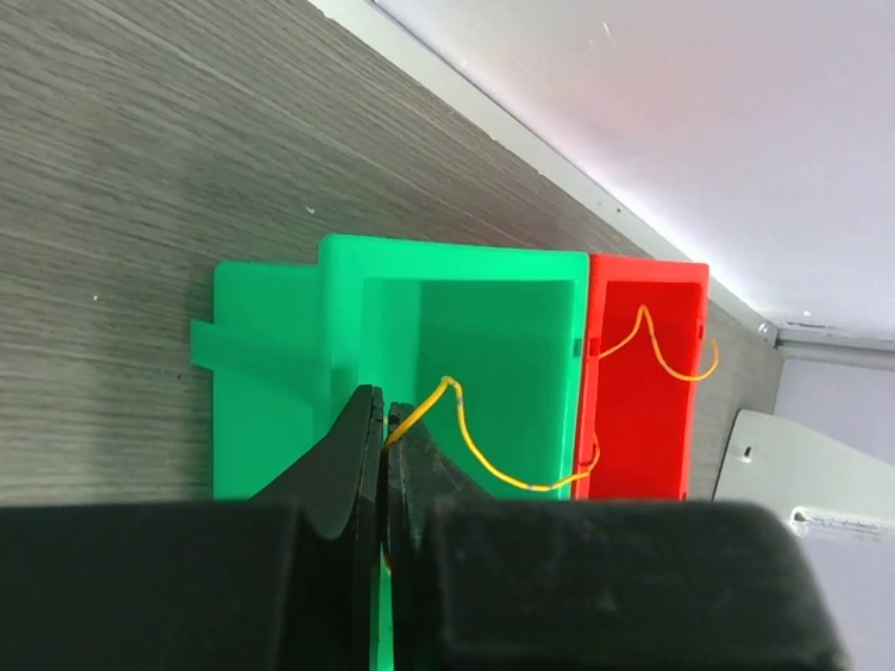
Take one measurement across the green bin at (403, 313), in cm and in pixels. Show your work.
True size: about 13.0 cm
Opposite edges: (212, 370), (581, 352)
Apparent size = sqrt((581 - 212)^2 + (370 - 352)^2) = 369 px
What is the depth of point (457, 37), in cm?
25.9
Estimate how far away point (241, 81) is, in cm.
20.1
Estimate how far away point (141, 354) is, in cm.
19.0
